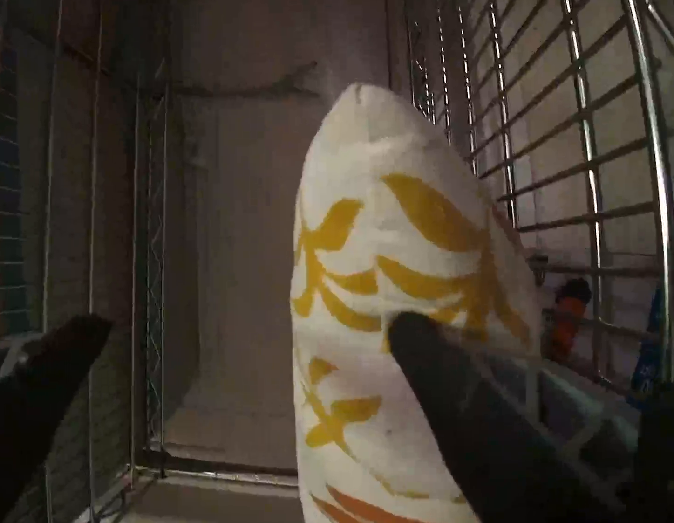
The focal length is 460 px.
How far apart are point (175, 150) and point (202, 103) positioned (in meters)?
0.108

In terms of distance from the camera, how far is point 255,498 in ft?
2.227

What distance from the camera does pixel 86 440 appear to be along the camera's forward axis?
43.5cm

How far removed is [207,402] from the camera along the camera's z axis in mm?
751

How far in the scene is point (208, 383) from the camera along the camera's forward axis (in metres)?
0.750

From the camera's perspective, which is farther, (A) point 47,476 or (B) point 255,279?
(B) point 255,279

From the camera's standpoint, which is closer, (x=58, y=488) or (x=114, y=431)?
(x=58, y=488)

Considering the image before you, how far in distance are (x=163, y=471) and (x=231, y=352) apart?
0.222 metres

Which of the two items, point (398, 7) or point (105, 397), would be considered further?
point (398, 7)

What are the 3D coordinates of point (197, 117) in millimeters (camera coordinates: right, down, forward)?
(-226, -239, 717)

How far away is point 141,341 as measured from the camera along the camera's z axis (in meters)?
0.560

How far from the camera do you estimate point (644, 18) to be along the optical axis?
0.414 feet

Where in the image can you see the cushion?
(382, 254)

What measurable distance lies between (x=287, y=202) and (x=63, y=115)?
0.398 m

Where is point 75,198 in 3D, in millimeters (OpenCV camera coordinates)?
(-255, -59, 408)

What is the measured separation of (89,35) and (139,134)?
0.146 metres

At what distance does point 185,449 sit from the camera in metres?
0.750

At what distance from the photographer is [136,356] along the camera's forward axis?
547 millimetres
